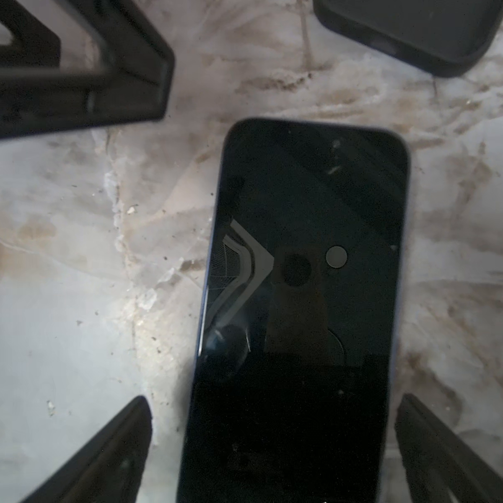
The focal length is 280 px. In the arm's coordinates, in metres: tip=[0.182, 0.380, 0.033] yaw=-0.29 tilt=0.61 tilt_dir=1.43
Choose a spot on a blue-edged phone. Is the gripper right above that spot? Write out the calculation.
Blue-edged phone: at (296, 305)
Going straight down, the gripper lands at: (275, 401)
Error right in the picture ≈ 0.008 m
Error up in the picture ≈ 0.032 m
Picture right, in the arm's axes = (cos(yaw), sin(yaw)) = (cos(-0.29), sin(-0.29)) = (0.958, -0.286)
Picture up, in the arm's axes = (-sin(yaw), cos(yaw)) = (0.286, 0.958)
Move = error right × picture right + error up × picture up = 0.008 × (0.958, -0.286) + 0.032 × (0.286, 0.958) = (0.017, 0.028) m
Goal = tip + move = (0.182, 0.380) + (0.017, 0.028) = (0.199, 0.408) m
Distance to move = √(0.017² + 0.028²) = 0.033 m
Lined up (within 0.02 m)? 0.033 ≥ 0.02, so no
